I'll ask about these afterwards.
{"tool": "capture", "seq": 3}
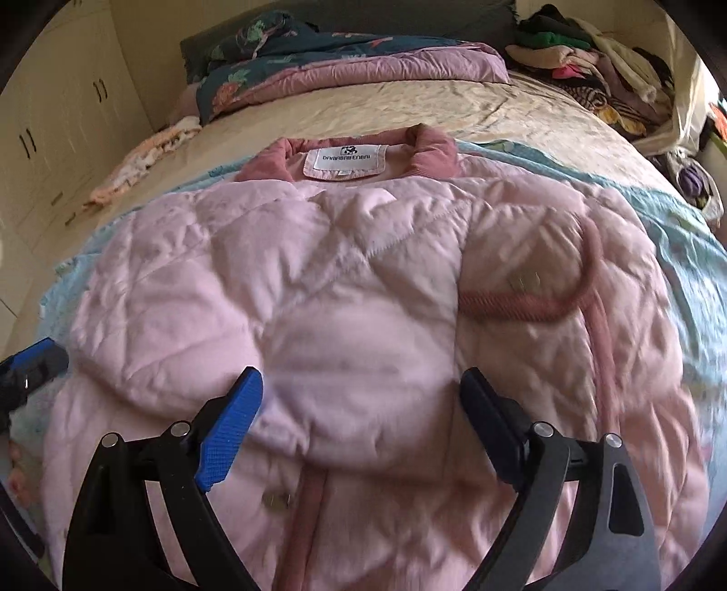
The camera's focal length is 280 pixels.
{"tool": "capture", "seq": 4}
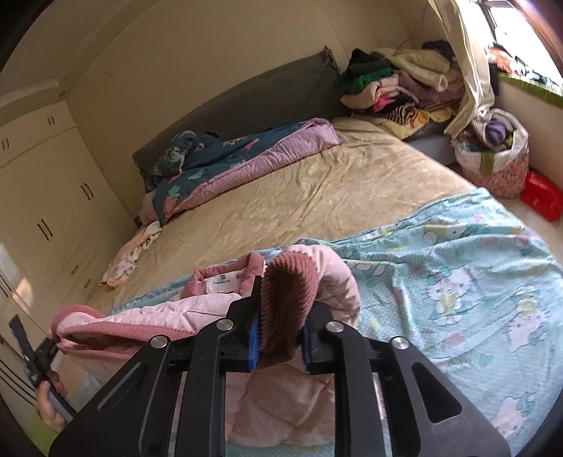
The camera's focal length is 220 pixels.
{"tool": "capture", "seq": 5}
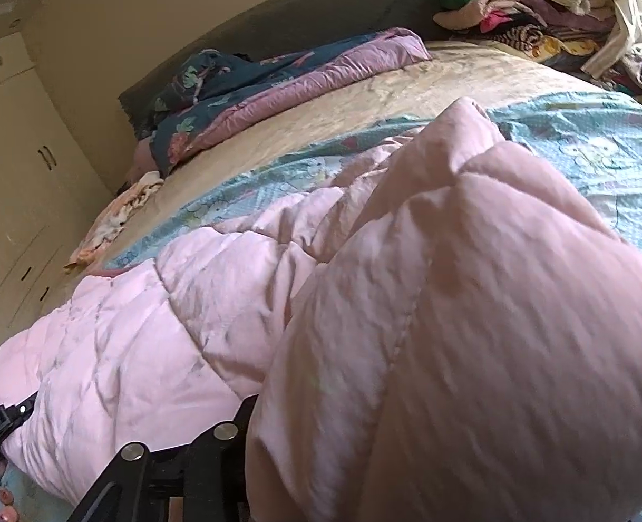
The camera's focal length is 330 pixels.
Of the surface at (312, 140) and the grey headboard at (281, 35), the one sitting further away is the grey headboard at (281, 35).
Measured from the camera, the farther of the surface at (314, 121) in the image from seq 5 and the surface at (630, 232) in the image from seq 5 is the surface at (314, 121) in the image from seq 5.
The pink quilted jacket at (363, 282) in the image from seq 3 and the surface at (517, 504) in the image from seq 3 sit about 10.3 cm from each other.
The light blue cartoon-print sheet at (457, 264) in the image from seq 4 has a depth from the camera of 28.4 cm.
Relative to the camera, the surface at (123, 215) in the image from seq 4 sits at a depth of 232.8 cm.
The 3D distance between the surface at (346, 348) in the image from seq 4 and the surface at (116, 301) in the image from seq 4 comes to 107.4 cm.
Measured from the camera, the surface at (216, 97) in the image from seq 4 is 165.4 cm away.
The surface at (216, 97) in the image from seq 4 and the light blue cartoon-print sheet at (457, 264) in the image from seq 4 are 208.3 cm apart.
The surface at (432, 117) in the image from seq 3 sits 43.1 cm from the camera.
